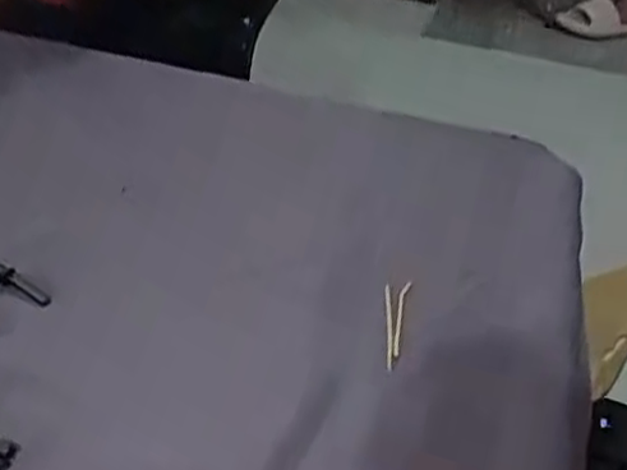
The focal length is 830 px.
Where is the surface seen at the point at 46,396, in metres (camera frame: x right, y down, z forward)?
(-0.111, 0.067, 0.340)

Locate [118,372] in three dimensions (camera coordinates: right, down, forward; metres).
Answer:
(-0.084, 0.059, 0.352)

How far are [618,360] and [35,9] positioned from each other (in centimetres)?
58.2

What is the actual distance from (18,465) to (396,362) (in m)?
0.165

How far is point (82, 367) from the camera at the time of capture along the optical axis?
355mm

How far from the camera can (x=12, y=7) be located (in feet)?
2.384

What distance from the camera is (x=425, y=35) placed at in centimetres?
183.4

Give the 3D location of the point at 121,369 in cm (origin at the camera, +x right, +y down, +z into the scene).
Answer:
(-8.2, 5.8, 35.3)

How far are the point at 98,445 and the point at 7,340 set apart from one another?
0.071m

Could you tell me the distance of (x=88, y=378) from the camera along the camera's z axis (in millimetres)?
351

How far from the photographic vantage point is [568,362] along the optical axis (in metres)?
0.388

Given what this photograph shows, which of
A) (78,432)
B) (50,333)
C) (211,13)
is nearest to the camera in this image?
(78,432)

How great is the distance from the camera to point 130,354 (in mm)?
361

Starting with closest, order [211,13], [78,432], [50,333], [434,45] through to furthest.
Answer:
[78,432] < [50,333] < [211,13] < [434,45]

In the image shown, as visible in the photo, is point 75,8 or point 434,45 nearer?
point 75,8

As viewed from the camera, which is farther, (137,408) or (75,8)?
(75,8)

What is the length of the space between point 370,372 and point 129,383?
10.7cm

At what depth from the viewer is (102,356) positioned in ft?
1.185

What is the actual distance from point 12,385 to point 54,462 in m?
0.044

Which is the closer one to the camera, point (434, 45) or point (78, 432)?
point (78, 432)

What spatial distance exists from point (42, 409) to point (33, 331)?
1.82 inches

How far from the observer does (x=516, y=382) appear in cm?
37.6

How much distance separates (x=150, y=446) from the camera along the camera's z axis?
0.328 meters
